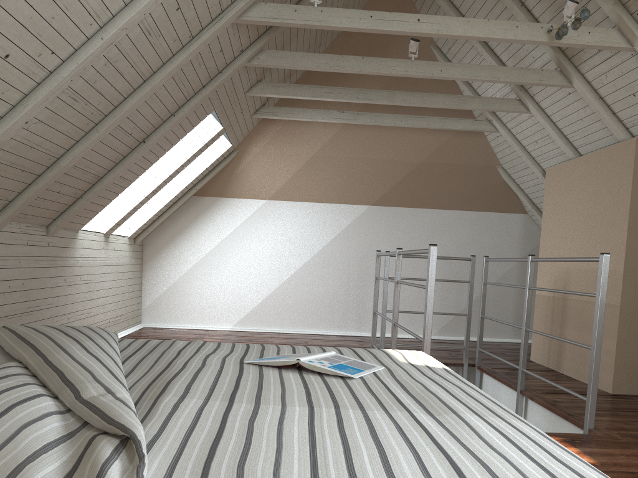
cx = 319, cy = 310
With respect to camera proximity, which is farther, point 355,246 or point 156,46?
point 355,246

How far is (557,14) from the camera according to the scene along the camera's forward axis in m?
3.09

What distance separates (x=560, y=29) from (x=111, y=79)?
2040 mm

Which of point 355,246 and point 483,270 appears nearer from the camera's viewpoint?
point 483,270

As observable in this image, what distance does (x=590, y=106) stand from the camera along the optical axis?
3453mm

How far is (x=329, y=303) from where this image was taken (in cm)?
545

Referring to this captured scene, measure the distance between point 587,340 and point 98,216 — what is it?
3625mm

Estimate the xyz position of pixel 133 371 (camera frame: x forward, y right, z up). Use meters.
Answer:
(1.22, -0.41, -0.14)

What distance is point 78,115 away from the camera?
2.41 meters

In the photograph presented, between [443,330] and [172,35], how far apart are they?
12.8ft

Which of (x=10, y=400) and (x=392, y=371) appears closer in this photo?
(x=10, y=400)

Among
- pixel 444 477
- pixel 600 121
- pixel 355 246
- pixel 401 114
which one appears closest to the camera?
pixel 444 477

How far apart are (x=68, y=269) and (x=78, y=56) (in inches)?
72.7

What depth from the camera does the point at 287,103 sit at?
4704 mm

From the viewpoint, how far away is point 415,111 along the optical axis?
15.6 ft

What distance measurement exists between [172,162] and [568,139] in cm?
291

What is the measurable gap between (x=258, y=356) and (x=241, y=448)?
71 cm

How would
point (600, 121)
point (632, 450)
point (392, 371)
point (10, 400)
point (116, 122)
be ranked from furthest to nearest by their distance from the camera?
point (600, 121)
point (116, 122)
point (632, 450)
point (392, 371)
point (10, 400)

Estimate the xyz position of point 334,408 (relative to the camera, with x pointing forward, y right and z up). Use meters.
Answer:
(0.96, 0.03, -0.17)

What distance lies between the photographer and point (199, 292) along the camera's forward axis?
538cm

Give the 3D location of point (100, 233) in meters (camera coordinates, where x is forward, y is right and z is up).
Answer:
(4.12, -1.64, 0.58)

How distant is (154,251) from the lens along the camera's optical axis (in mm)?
5319

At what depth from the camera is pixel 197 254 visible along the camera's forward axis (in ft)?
17.5
